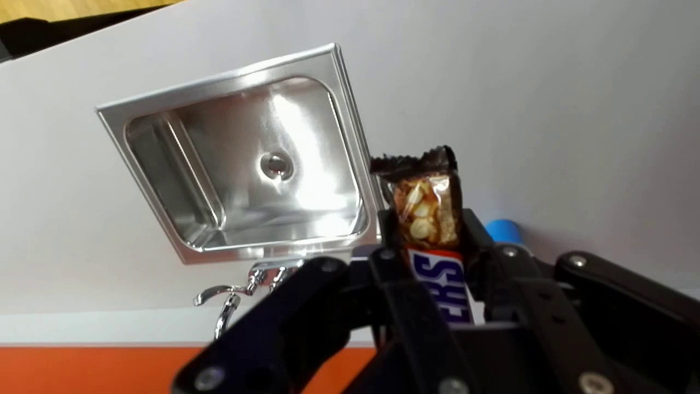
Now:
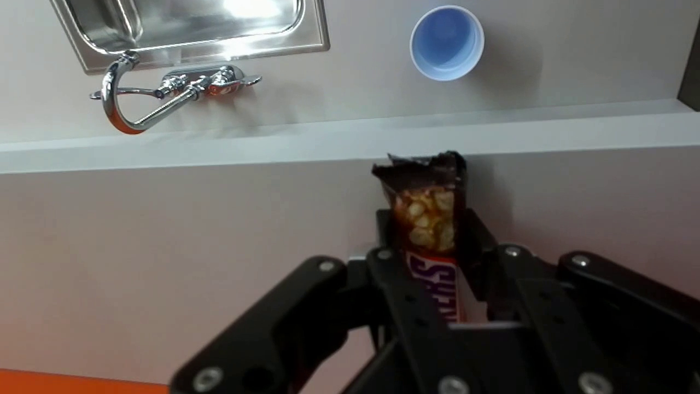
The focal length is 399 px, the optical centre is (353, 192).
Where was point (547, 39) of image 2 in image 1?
[599, 239]
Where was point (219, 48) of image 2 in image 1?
[295, 247]
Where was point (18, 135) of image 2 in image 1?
[127, 305]
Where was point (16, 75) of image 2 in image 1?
[127, 264]
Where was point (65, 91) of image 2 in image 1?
[166, 276]
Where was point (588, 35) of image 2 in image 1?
[640, 237]
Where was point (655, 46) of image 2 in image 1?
out of view
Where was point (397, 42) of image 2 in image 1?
hidden
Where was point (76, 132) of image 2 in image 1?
[174, 303]
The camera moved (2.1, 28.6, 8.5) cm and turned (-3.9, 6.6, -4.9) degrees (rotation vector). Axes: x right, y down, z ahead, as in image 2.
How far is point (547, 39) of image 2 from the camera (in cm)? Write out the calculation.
Same point in image 1: (599, 239)
Lens distortion: small
Without the rotation = (599, 239) rotated by (3.9, -6.6, 4.9) degrees = (535, 227)
Shift in y = 227 - 39 = 188 px
Pixels from centre = 227 - 192 = 35 px
Depth = (focal length * move down - pixels from centre * move ahead) / shift = (399 * 28.6 - 35 * 8.5) / 188 = (11411.4 - 297.5) / 188 = 11113.9 / 188 = 59.1 cm
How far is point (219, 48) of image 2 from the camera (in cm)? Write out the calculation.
Same point in image 1: (295, 247)
Lens distortion: small
Without the rotation = (295, 247) rotated by (3.9, -6.6, 4.9) degrees = (244, 213)
Shift in y = 213 - 48 = 165 px
Pixels from centre = 213 - 192 = 21 px
Depth = (focal length * move down - pixels from centre * move ahead) / shift = (399 * 28.6 - 21 * 8.5) / 165 = (11411.4 - 178.5) / 165 = 11232.9 / 165 = 68.1 cm
